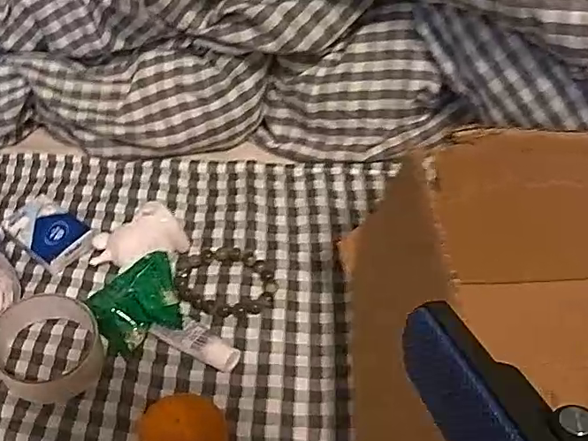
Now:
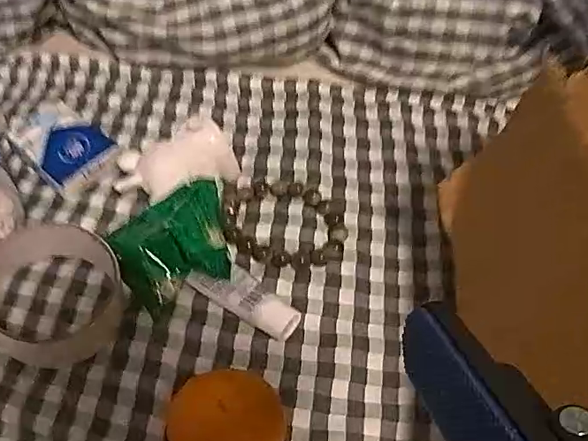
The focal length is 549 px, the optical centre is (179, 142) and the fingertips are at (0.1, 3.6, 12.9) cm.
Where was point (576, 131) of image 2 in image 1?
[427, 197]
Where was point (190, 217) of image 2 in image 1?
[148, 283]
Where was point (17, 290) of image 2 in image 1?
[19, 347]
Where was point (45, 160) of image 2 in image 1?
[34, 243]
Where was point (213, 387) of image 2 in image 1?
[171, 408]
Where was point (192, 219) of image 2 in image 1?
[150, 284]
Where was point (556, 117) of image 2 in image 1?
[415, 187]
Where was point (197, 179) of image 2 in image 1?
[153, 252]
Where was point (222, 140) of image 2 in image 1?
[173, 219]
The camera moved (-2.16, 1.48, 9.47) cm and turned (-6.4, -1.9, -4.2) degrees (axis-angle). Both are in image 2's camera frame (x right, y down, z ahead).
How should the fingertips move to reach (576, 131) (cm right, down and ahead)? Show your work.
Same point in image 1: (427, 197)
Lens distortion: too large to triangulate
Depth ≈ 18.4 cm
Right of the camera ≈ 16.5 cm
Down from the camera ≈ -0.5 cm
Offset = (right, down, depth) - fingertips = (16.5, -0.5, 18.4) - (0.1, 3.6, 12.9) = (16.4, -4.1, 5.5) cm
Between the fingers? no
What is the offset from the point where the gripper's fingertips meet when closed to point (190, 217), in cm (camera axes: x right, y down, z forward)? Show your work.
Same point in image 1: (148, 283)
Lens distortion: too large to triangulate
Depth ≈ 31.0 cm
Right of the camera = (x - centre x) × depth / focal length = (190 - 179) × 31.0 / 549 = 0.6 cm
Down from the camera = (y - centre y) × depth / focal length = (217 - 142) × 31.0 / 549 = 4.2 cm
Offset = (right, down, depth) - fingertips = (0.6, 4.2, 31.0) - (0.1, 3.6, 12.9) = (0.5, 0.6, 18.1) cm
Between the fingers? no
